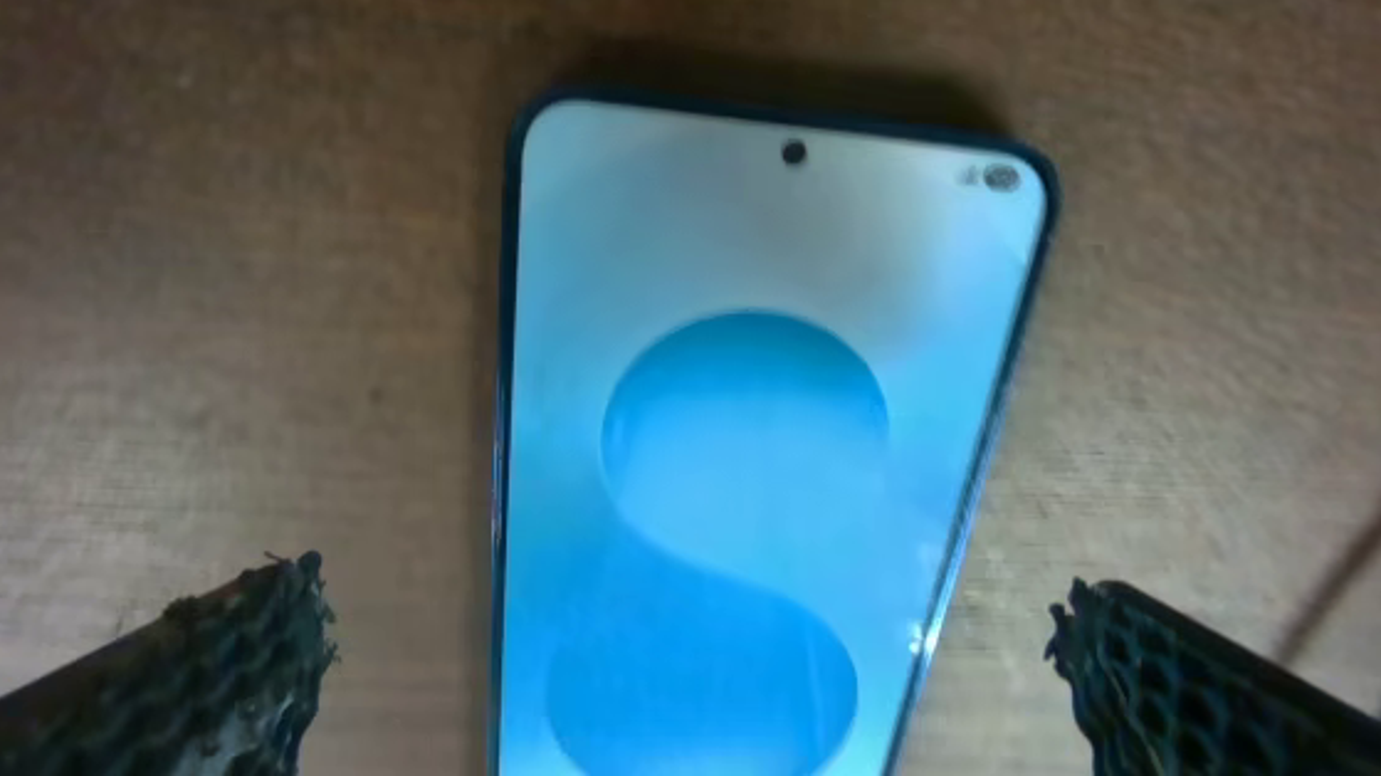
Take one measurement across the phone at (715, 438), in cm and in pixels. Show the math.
Physical span ≈ 7.7 cm
Edge pixels: (498, 431), (989, 447)
Span in pixels = √((989 − 498)² + (447 − 431)²) = 491 px
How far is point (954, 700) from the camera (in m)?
0.16
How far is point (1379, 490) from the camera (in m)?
0.14
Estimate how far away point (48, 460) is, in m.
0.13
